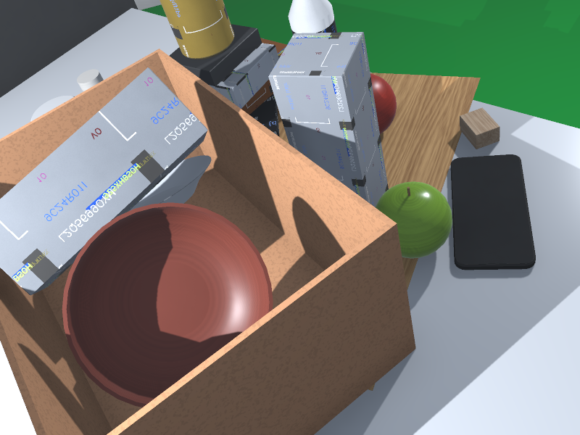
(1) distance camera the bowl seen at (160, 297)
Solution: 47.7 centimetres
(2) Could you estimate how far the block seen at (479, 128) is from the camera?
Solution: 65.4 centimetres
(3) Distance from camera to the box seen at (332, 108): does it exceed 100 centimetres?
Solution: No
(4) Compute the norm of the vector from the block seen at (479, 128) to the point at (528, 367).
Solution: 28.3 centimetres
